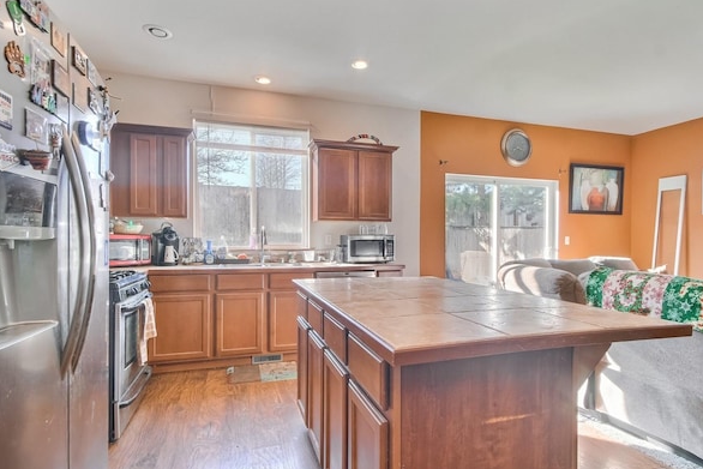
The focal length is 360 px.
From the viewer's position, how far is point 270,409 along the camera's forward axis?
2.58 meters

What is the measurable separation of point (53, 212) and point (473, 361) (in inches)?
53.2

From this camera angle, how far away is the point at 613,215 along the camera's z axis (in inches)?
225

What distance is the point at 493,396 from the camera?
1.11m

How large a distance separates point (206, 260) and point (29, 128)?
2.92 metres

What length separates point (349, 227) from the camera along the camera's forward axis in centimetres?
453

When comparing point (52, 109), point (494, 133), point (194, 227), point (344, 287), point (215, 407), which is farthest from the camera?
point (494, 133)

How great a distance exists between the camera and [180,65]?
360cm

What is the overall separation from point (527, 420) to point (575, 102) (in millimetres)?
4542

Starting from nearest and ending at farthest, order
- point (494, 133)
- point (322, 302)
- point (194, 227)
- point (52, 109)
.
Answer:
point (52, 109), point (322, 302), point (194, 227), point (494, 133)

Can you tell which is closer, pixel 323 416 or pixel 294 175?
pixel 323 416

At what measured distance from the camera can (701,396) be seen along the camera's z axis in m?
1.80

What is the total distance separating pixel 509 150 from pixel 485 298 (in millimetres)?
4142

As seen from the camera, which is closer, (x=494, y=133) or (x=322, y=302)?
(x=322, y=302)

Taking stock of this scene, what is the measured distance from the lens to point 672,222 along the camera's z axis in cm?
518

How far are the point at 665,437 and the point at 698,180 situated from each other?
448cm

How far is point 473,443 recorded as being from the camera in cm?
110

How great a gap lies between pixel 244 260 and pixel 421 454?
10.4ft

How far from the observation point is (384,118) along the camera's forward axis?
4664 mm

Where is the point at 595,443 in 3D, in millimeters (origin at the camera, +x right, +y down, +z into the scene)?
(1458, 1246, 2111)

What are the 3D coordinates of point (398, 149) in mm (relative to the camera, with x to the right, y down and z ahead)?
(609, -1085, 4670)

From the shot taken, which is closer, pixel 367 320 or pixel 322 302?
pixel 367 320

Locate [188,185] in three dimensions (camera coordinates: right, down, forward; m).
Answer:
(-1.70, -0.51, 3.88)
